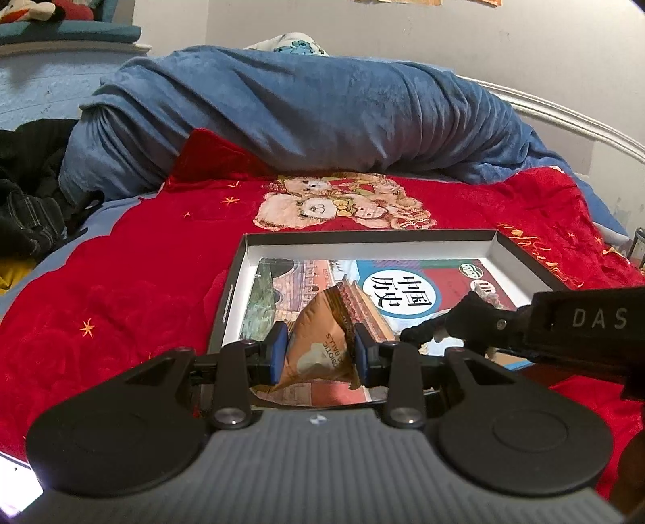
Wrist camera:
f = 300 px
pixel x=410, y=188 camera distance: 614 millimeters
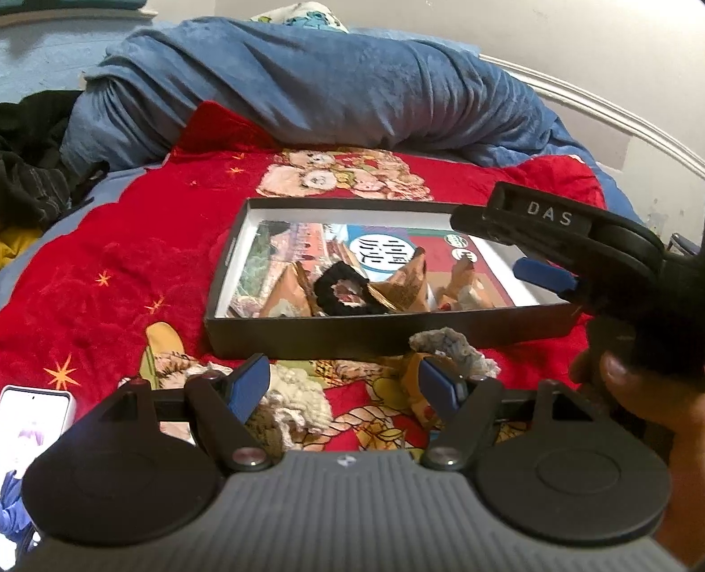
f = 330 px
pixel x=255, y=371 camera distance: 121 millimeters
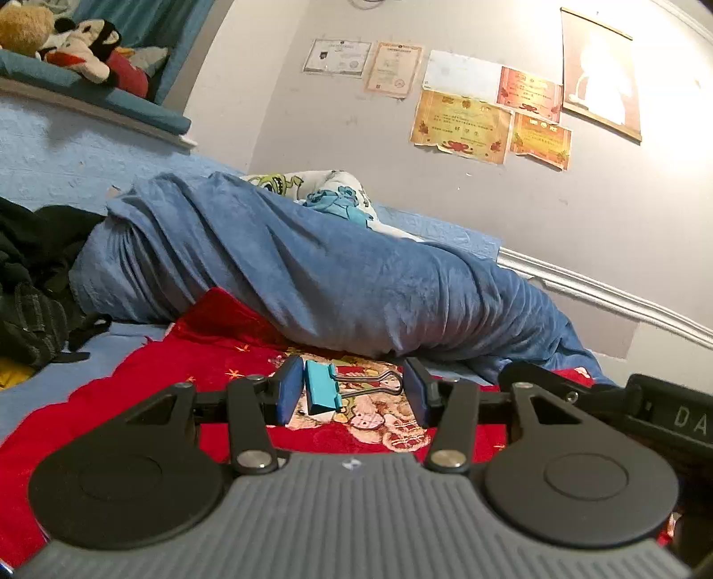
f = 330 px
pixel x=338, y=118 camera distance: 1277 millimeters
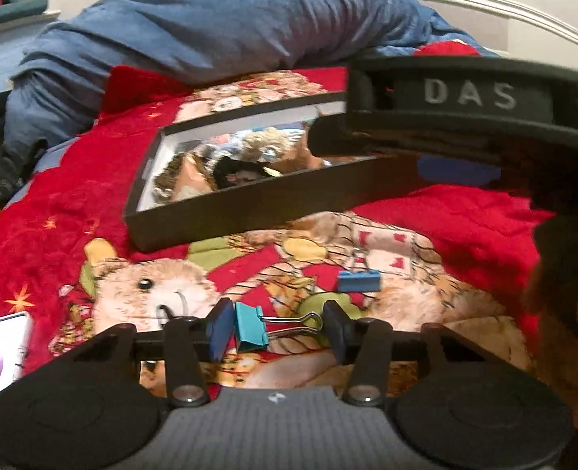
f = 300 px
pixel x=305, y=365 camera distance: 146 millimeters
